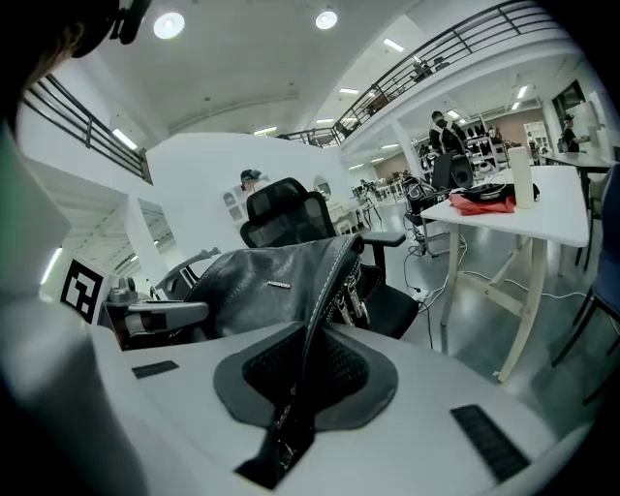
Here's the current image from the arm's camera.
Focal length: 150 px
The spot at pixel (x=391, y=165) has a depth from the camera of 4.40 metres.
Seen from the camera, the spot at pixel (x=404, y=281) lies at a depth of 1.22 metres.
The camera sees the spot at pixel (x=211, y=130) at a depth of 3.20 metres.
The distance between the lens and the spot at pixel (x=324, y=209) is 0.84 metres.
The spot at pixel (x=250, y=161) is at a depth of 2.37 metres.
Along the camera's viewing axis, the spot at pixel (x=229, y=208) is 2.21 metres out.
